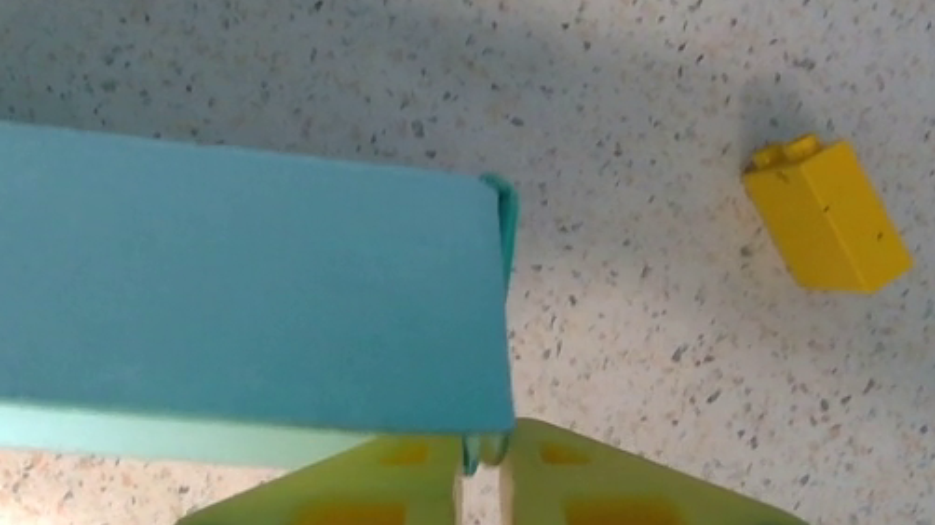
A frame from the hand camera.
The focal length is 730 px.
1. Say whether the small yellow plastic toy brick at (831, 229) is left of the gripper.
no
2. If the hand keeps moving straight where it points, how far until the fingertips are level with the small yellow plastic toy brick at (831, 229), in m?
I'd say 0.09 m.
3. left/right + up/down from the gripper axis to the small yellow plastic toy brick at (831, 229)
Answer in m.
The gripper should go 0.09 m right and 0.02 m down.
